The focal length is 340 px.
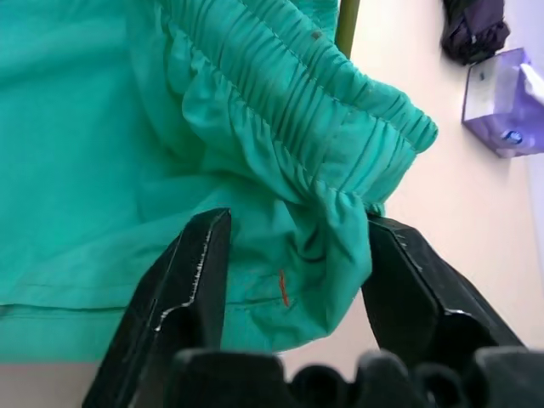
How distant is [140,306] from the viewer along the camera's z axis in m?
0.063

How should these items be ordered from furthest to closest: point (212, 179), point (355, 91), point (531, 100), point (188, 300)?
1. point (531, 100)
2. point (212, 179)
3. point (355, 91)
4. point (188, 300)

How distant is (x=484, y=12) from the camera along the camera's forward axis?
38.8cm

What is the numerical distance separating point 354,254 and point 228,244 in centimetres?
3.3

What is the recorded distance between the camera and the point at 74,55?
170mm

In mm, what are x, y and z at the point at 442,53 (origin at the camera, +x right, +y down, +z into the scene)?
(218, -186, 417)

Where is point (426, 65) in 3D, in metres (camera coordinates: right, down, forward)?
(0.187, -0.160, 0.394)

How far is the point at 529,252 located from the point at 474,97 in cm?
26.1

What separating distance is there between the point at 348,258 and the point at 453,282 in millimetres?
21

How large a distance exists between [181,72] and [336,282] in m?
0.075

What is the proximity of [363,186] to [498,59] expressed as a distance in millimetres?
466

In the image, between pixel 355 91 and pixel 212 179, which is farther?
pixel 212 179

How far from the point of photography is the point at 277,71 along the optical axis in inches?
3.50

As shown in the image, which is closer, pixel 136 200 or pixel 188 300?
pixel 188 300

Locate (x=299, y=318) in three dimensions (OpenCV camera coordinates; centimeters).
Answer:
(0.9, 3.2, 9.4)

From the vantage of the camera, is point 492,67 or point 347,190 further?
point 492,67

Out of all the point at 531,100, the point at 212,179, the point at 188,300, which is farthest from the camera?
the point at 531,100

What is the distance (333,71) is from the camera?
84 millimetres

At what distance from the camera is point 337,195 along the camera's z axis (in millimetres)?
83

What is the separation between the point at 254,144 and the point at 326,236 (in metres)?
0.032

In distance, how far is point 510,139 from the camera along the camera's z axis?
1.422 feet

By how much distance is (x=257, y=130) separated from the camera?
9.2 cm

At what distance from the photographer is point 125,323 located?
6.1 centimetres
